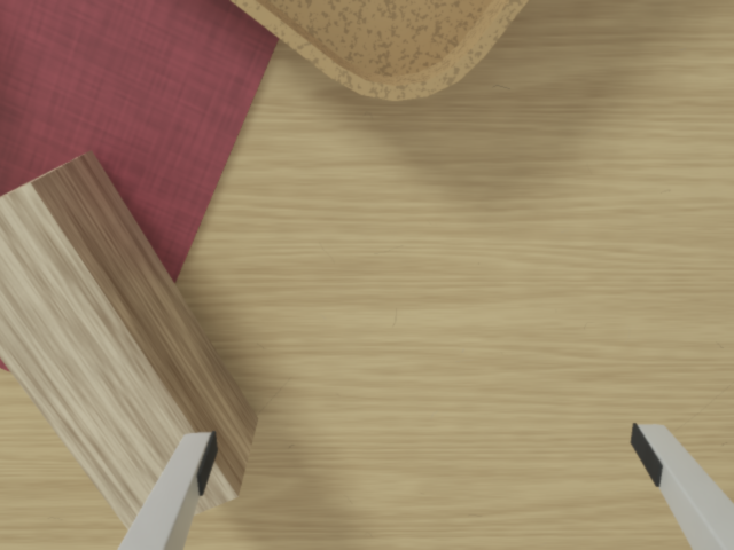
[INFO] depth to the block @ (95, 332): 9.4 in
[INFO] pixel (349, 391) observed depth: 12.2 in
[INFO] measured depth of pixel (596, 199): 11.0 in
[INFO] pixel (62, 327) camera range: 9.4 in
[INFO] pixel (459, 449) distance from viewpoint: 12.6 in
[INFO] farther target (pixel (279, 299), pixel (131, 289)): pixel (279, 299)
